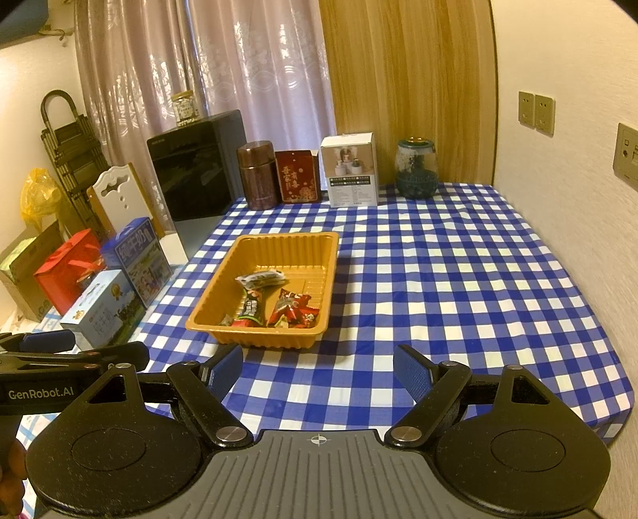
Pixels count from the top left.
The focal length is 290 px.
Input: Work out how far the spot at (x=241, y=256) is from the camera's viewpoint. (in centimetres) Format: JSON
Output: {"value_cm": 59.9}
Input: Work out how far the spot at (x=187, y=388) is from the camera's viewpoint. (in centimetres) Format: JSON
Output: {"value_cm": 7.3}
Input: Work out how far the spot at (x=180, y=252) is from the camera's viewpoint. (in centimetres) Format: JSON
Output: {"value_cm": 127.9}
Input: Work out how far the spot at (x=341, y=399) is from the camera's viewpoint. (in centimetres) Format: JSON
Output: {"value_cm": 36.3}
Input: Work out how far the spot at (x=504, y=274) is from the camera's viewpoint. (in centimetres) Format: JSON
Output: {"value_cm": 50.1}
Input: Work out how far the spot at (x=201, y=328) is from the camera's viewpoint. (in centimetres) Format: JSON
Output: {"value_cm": 41.1}
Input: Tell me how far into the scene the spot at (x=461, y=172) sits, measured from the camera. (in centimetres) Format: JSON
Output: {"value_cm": 83.8}
